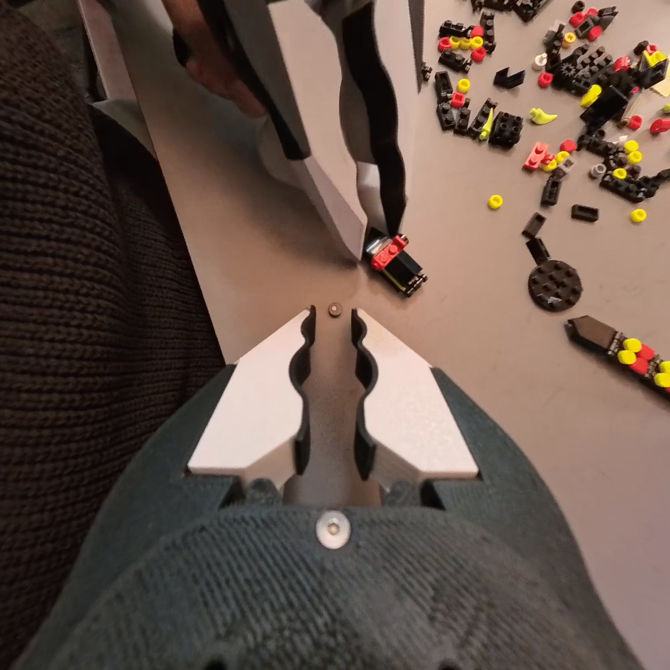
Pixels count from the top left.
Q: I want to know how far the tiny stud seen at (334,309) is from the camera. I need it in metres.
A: That's 0.165 metres.
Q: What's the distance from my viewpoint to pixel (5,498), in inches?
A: Close to 3.6 inches.
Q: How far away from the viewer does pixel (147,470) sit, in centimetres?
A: Estimated at 6.3 centimetres.
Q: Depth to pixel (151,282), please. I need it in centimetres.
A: It's about 14.8 centimetres away.
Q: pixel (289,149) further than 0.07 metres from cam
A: Yes
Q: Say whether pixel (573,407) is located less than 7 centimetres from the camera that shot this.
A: No
